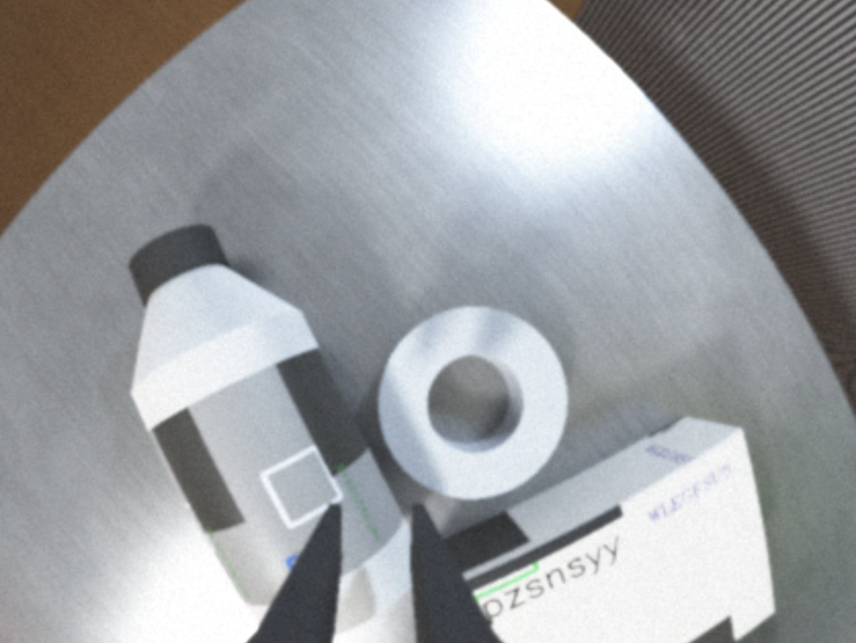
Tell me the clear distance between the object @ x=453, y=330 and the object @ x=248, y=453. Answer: 0.6 cm
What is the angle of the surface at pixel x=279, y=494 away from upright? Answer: 77 deg
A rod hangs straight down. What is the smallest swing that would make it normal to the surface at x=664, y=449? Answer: 90 deg
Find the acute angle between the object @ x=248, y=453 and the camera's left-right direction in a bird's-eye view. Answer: 64 deg
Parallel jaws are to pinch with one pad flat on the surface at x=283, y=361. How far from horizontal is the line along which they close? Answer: 42 deg
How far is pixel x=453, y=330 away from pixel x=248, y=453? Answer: 7.5 cm
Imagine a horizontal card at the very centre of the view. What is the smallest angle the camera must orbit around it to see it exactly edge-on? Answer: 83 deg
